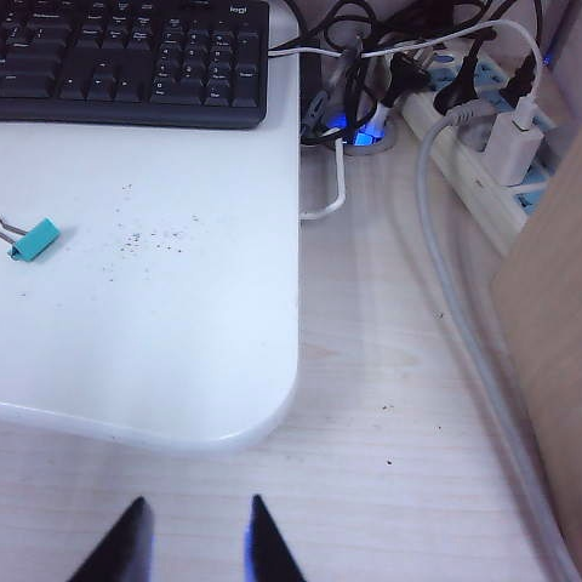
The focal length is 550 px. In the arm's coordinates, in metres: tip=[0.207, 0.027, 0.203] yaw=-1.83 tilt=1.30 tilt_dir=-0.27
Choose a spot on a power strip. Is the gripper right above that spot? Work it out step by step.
Power strip: at (489, 198)
Going straight down, the gripper lands: below the picture
Offset right in the picture ≈ 0.177 m
Offset up in the picture ≈ 0.290 m
Picture right, in the arm's axes = (cos(yaw), sin(yaw)) = (cos(-1.83), sin(-1.83)) = (-0.256, -0.967)
Picture up, in the arm's axes = (-sin(yaw), cos(yaw)) = (0.967, -0.256)
Move = offset right × picture right + offset up × picture up = 0.177 × (-0.256, -0.967) + 0.290 × (0.967, -0.256) = (0.235, -0.245) m
New position = tip + move = (0.207, 0.027) + (0.235, -0.245) = (0.442, -0.218) m
Distance to move = √(0.235² + (-0.245)²) = 0.339 m
Lined up (within 0.02 m)? 0.339 ≥ 0.02, so no
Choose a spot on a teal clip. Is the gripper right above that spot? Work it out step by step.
Teal clip: at (36, 238)
Going straight down, the gripper lands: below the picture
Offset right in the picture ≈ -0.115 m
Offset up in the picture ≈ 0.192 m
Picture right, in the arm's axes = (cos(yaw), sin(yaw)) = (cos(-1.83), sin(-1.83)) = (-0.256, -0.967)
Picture up, in the arm's axes = (-sin(yaw), cos(yaw)) = (0.967, -0.256)
Move = offset right × picture right + offset up × picture up = -0.115 × (-0.256, -0.967) + 0.192 × (0.967, -0.256) = (0.215, 0.062) m
New position = tip + move = (0.207, 0.027) + (0.215, 0.062) = (0.422, 0.089) m
Distance to move = √(0.215² + 0.062²) = 0.224 m
Lined up (within 0.02 m)? 0.224 ≥ 0.02, so no
